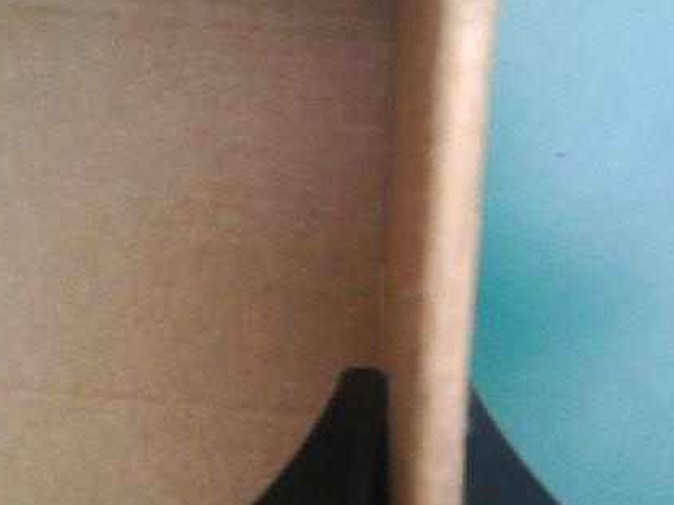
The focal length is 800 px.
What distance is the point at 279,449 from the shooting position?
16.7cm

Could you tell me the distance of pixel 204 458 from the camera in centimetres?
17.0

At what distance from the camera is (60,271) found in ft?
0.539

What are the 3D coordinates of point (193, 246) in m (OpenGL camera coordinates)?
(-0.028, 0.001, -0.160)

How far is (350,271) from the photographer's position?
0.515ft

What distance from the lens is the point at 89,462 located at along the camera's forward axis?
17.3 centimetres

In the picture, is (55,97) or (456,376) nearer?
(456,376)

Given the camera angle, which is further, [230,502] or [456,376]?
[230,502]

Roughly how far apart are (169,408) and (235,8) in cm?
8.1

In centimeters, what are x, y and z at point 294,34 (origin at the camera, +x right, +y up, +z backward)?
(-0.8, 4.1, -14.8)

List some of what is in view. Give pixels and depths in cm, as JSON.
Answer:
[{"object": "tray floor", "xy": [123, 188], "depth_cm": 15.9}]

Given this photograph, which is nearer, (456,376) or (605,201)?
(456,376)

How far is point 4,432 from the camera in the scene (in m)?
0.174

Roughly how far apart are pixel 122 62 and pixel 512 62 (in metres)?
0.075

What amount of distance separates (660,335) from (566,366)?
0.020 meters

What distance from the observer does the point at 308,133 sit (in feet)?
0.499

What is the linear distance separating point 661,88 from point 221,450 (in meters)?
0.115

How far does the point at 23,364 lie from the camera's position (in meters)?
0.170
